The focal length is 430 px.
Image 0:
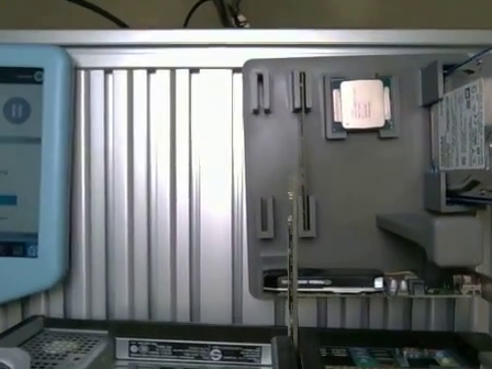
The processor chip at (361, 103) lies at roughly 37cm from the camera.
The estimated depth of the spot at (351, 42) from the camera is 39cm.
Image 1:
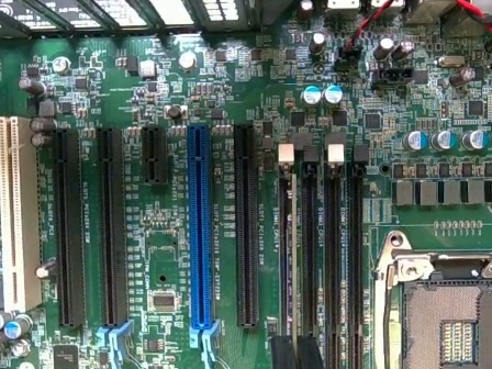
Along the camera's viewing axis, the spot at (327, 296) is 20cm out.
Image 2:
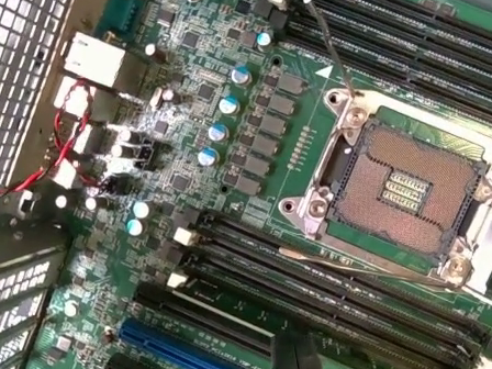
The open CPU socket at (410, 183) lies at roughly 20cm from the camera.
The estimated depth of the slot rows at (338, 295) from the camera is 21cm.
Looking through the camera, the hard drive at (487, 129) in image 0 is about 28cm away.
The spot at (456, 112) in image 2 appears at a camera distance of 20cm.
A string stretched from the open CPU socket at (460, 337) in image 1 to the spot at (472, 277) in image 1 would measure 3cm.
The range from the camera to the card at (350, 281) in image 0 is 31cm.
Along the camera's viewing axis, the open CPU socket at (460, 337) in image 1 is 19cm out.
